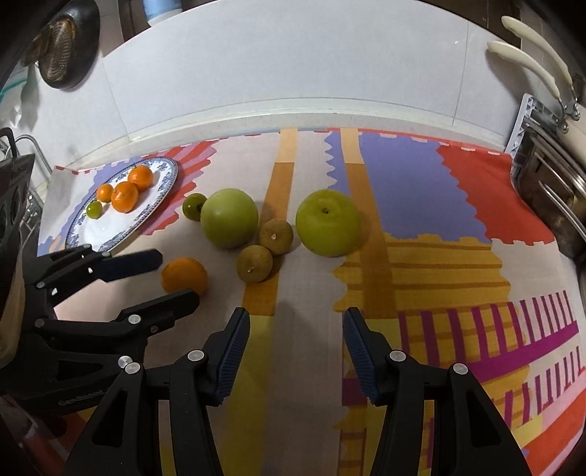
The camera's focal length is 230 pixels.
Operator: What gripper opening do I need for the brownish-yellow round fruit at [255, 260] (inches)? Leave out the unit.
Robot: 1.0
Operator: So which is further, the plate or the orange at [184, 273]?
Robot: plate
